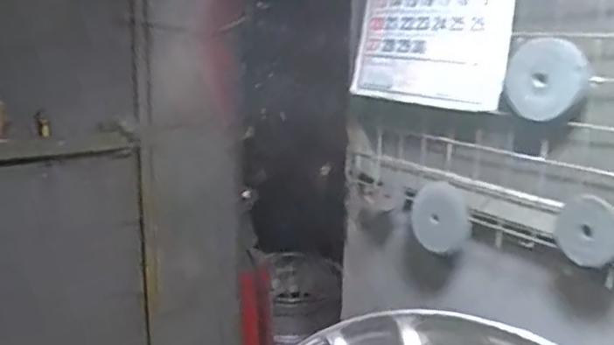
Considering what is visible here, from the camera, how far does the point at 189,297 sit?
1.61 m

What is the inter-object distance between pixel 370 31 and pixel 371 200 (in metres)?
0.29

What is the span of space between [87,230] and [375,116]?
738 mm

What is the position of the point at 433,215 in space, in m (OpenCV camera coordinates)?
(0.191, 0.065, 0.897)

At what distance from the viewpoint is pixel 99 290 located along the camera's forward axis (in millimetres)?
1464

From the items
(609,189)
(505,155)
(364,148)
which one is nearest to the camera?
(609,189)

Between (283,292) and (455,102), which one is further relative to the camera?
(283,292)

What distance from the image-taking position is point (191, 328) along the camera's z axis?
1.62 metres

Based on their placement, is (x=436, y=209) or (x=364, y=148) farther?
(x=364, y=148)

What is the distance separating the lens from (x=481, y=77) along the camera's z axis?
822mm

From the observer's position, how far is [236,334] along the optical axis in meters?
1.68

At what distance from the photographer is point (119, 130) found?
4.658 feet

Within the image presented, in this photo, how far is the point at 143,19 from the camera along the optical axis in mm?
1691

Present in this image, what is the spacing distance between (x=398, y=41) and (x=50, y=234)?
0.89 m

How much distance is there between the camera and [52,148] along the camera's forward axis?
1394mm

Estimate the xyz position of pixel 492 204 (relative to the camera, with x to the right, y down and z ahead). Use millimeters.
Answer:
(261, 45, 832)

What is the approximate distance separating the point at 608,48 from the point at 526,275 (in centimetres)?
32.5

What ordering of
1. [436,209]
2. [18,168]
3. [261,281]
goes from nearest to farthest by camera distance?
[436,209]
[18,168]
[261,281]

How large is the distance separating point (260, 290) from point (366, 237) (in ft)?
2.52

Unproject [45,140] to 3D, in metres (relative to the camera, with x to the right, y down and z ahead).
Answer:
(-0.597, -0.073, 1.357)

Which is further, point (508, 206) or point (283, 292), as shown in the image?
point (283, 292)

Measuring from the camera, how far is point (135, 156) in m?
1.48

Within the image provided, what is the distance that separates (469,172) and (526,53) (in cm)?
20.0
